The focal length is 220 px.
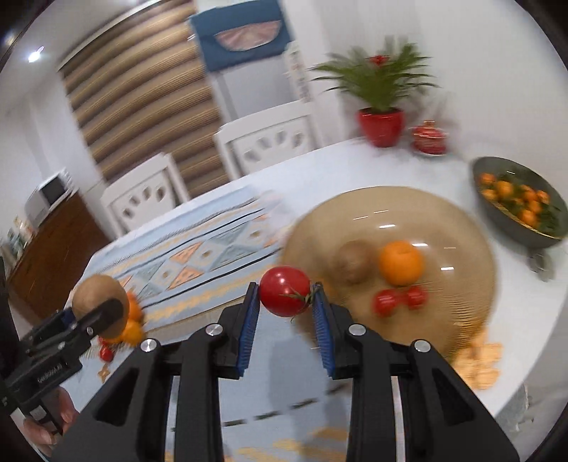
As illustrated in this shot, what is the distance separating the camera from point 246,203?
0.504 metres

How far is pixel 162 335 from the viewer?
28.0 cm

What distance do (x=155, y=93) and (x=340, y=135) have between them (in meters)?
1.558

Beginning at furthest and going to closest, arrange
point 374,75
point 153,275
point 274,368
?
1. point 374,75
2. point 153,275
3. point 274,368

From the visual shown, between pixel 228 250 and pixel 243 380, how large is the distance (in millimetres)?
232

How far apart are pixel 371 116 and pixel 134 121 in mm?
1794

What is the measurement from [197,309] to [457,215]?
0.406 m

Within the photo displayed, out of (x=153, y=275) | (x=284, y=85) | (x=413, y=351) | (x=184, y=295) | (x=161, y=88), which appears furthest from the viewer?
(x=161, y=88)

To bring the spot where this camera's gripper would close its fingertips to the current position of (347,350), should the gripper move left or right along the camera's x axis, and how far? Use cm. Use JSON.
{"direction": "right", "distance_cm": 2.2}

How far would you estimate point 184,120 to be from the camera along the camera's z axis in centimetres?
148.5

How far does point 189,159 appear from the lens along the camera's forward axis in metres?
1.678

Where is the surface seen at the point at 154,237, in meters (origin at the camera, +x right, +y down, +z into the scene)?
(-0.352, 0.008, 0.522)

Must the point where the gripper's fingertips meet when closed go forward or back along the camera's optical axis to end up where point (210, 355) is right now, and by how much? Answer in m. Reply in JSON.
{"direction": "back", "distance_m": 0.065}

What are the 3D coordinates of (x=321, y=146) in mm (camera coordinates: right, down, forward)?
(138, -329, 766)

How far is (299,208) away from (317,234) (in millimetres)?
149

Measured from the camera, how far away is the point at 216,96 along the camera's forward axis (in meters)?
0.950

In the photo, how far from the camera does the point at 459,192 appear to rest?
0.358m

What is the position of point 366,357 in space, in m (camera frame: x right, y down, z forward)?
(0.027, 0.041, 0.061)

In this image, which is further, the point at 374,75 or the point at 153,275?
the point at 374,75

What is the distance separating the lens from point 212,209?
1.780 ft

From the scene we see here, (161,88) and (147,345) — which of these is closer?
(147,345)

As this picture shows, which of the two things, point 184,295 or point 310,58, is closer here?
point 184,295

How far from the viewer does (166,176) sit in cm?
73.0

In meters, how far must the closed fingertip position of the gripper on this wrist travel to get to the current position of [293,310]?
0.019

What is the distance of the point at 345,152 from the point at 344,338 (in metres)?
0.643

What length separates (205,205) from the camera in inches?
23.04

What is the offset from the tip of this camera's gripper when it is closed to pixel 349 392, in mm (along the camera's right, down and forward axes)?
(64, 120, 40)
